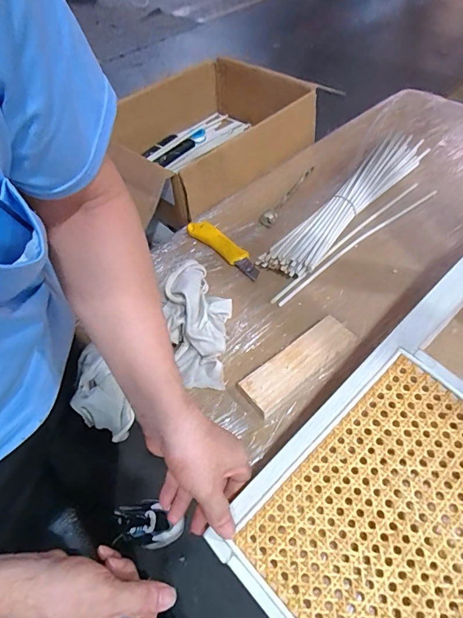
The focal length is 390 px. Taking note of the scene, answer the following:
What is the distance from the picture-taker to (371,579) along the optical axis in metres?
0.363

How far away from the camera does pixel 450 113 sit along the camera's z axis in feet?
3.135

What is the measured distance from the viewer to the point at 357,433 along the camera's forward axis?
0.423 m

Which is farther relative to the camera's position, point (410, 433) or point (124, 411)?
point (124, 411)

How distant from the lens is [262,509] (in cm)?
40.4

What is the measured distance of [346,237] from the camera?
2.170ft

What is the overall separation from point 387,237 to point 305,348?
0.283m

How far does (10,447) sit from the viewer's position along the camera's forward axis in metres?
0.439

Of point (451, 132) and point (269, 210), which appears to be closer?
point (269, 210)

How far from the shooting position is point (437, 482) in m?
0.391

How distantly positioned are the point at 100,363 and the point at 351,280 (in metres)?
0.394

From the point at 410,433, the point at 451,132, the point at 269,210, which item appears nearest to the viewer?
the point at 410,433

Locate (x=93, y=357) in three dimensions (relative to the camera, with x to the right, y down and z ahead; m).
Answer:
(-0.192, 0.068, 0.551)

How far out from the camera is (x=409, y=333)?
467 millimetres

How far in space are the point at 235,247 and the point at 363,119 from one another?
58.2 cm

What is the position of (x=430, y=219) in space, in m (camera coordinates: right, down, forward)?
(0.352, -0.158, 0.699)

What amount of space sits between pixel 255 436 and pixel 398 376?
0.183 meters

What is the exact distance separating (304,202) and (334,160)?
17.0 centimetres

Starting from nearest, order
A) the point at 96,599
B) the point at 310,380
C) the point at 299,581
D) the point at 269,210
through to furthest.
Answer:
the point at 96,599 → the point at 299,581 → the point at 310,380 → the point at 269,210

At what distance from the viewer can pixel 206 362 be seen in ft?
1.759

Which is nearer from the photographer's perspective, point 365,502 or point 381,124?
point 365,502

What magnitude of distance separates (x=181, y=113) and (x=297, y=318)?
78.7 centimetres

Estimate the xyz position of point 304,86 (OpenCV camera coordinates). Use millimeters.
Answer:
(161, -489, 869)
